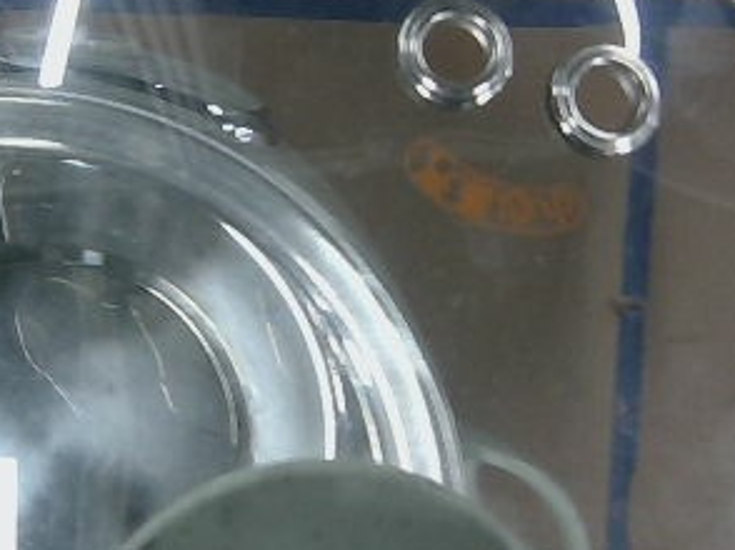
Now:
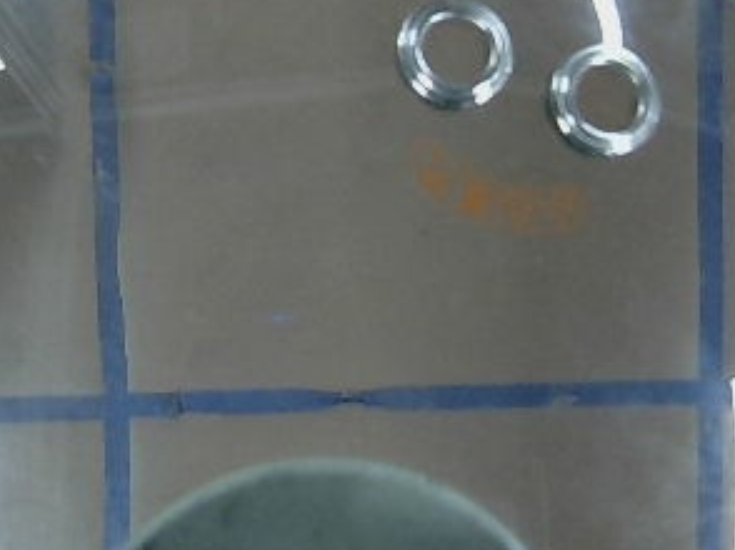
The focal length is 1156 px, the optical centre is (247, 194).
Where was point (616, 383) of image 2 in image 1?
out of view
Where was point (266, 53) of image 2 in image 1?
out of view
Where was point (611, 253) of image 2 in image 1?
out of view
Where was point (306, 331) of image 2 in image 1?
out of view
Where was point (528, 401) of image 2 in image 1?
out of view
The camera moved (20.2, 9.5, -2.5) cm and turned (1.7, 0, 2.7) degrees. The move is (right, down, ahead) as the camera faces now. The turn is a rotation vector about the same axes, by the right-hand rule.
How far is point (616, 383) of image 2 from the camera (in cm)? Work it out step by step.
Match in image 1: out of view, so can't triangulate
Estimated depth ≈ 46.0 cm
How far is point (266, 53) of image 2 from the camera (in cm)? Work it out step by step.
Match in image 1: out of view, so can't triangulate
Estimated depth ≈ 43.2 cm
